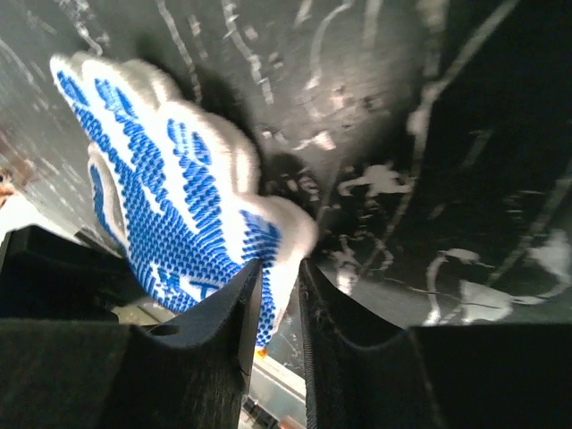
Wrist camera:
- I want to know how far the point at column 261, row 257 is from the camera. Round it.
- 14 cm
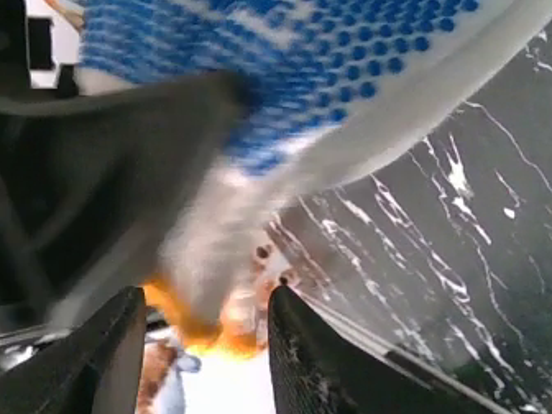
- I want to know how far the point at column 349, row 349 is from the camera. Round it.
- 10 cm
